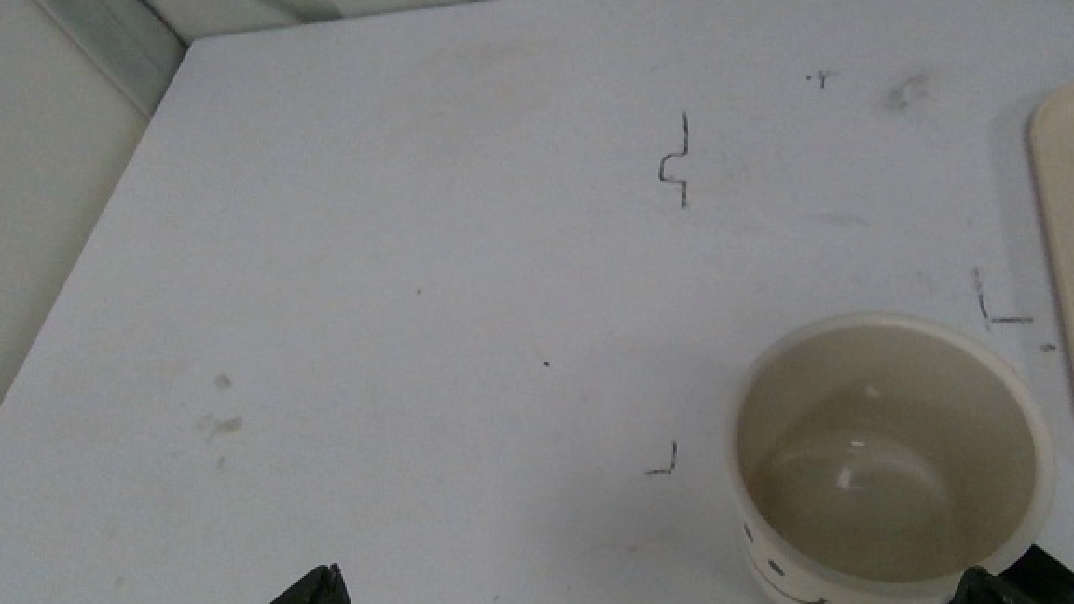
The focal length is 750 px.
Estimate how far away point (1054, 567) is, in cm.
25.2
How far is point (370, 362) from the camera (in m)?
0.40
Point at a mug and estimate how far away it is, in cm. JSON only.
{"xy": [892, 461], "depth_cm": 31.3}
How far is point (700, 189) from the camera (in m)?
0.41
